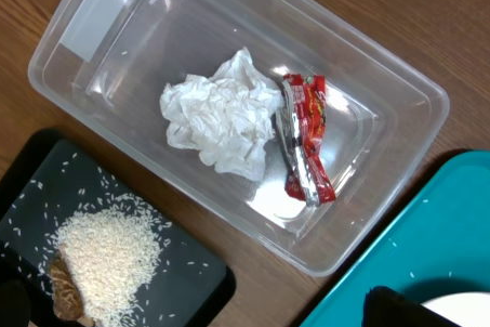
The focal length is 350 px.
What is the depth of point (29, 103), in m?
0.413
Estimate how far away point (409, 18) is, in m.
0.376
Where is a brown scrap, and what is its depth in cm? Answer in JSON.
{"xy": [65, 288], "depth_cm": 40.0}
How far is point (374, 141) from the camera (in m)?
0.380
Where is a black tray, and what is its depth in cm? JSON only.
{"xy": [2, 218], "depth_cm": 41.9}
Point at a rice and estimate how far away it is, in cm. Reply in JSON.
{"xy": [105, 262], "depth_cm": 40.8}
